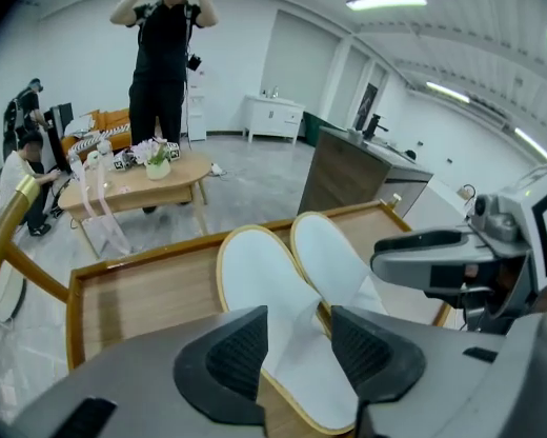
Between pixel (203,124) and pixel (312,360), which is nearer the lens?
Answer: pixel (312,360)
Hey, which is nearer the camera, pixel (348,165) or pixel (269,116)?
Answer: pixel (348,165)
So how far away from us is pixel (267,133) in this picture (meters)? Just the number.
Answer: 2.70
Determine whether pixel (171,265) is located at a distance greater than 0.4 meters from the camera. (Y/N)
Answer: N
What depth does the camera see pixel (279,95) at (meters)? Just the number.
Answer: 2.71
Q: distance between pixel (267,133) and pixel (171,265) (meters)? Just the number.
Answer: 2.98
